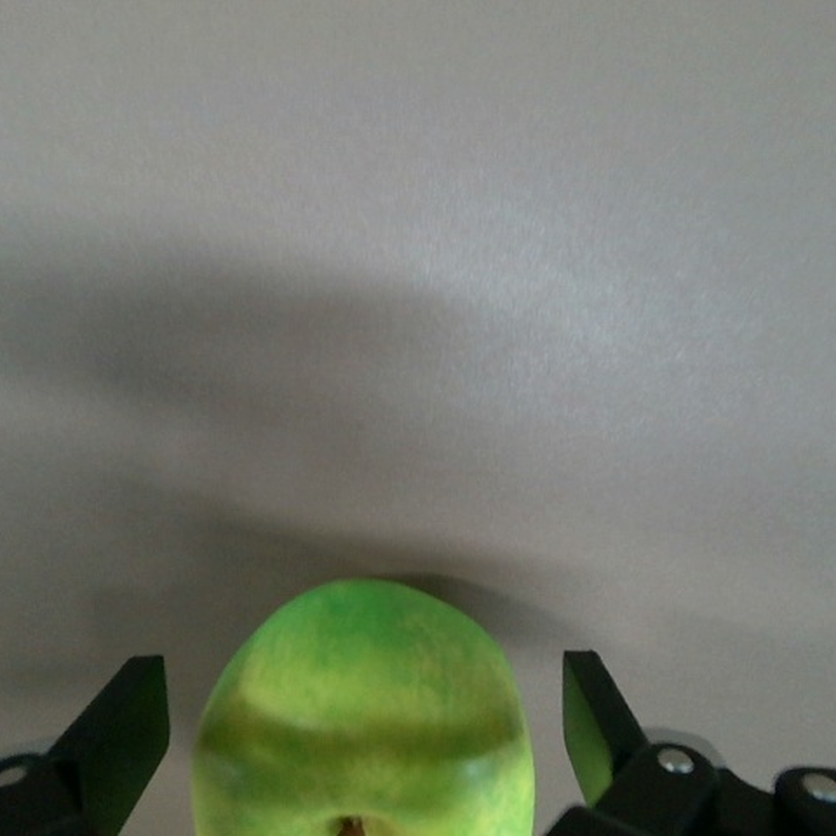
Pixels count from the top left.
I want to know the distance between the gripper fingertips and the apple at [359, 730]. Measure in centimeters. No need to be exact. Write numbers in words.
=> Three centimetres.
